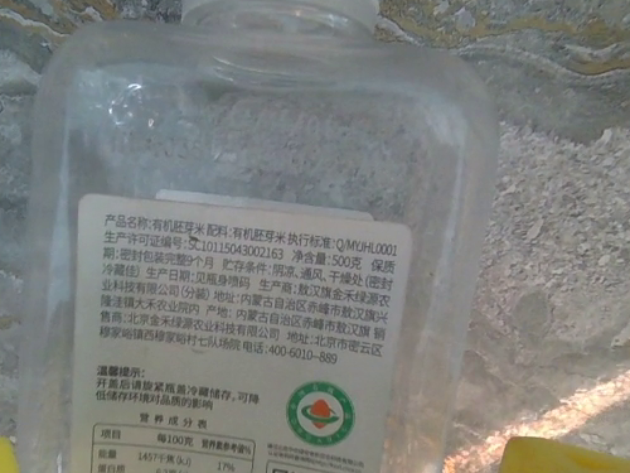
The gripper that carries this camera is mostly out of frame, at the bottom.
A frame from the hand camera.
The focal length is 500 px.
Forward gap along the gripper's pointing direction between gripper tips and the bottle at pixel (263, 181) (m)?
0.067 m.
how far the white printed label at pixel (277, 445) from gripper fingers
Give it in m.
0.006 m.
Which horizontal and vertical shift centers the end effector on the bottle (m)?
Right by 0.002 m; up by 0.037 m.
